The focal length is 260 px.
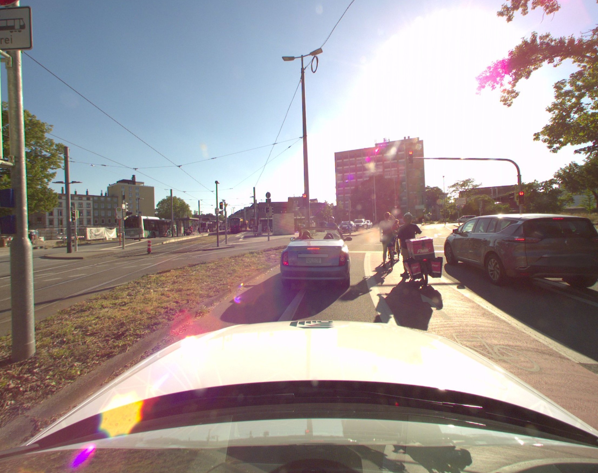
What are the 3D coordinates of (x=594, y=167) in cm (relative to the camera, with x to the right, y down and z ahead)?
(1523, -352, 1282)

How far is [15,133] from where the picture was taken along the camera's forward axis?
281 centimetres

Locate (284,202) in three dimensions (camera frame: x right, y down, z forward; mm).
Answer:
(-3854, -9372, 72563)

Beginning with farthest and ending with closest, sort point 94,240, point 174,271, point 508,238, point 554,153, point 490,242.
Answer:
point 94,240, point 554,153, point 174,271, point 490,242, point 508,238

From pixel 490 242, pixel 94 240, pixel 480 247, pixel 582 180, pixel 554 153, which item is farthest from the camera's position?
pixel 94 240

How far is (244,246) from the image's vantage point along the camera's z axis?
19661mm

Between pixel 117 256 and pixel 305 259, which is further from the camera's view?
pixel 117 256

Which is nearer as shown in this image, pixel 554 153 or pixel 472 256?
pixel 472 256

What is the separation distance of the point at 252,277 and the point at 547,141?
45.2 feet

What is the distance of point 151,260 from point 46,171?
150 ft

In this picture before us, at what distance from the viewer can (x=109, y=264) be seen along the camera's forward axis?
1261 centimetres

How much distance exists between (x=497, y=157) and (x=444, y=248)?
11.2m

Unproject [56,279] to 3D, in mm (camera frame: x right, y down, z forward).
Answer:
(-7958, 1355, 9020)

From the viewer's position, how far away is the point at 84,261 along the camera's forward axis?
47.2 ft

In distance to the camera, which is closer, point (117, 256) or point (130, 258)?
point (130, 258)

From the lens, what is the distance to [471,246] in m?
7.17

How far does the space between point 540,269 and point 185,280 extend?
7964 mm

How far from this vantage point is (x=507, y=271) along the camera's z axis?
567 cm

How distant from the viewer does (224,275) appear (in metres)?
7.15

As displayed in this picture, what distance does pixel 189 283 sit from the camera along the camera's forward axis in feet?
21.2

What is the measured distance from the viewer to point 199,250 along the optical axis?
17.7 meters

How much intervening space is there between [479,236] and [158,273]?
927cm

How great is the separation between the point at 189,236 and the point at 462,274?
129ft
